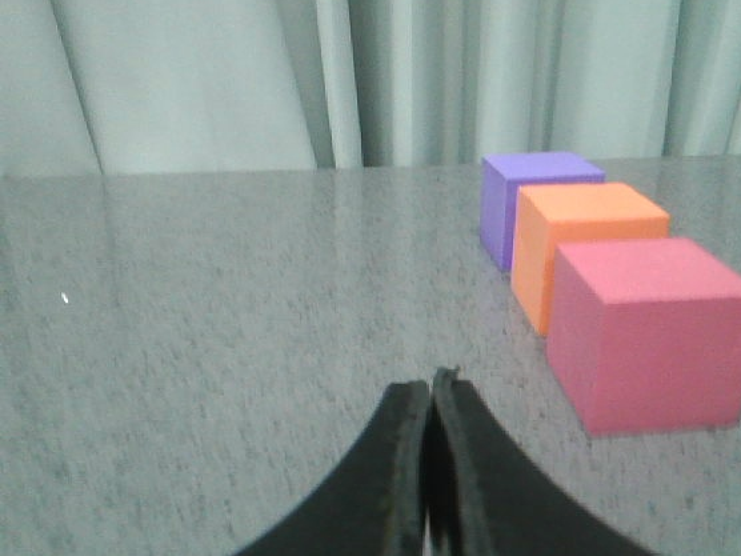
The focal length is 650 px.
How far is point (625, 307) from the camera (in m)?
0.23
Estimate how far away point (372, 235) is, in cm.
45.7
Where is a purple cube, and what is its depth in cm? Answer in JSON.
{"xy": [508, 172], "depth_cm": 38.8}
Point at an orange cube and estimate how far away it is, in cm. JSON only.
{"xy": [555, 215], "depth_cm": 30.7}
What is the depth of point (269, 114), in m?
0.60
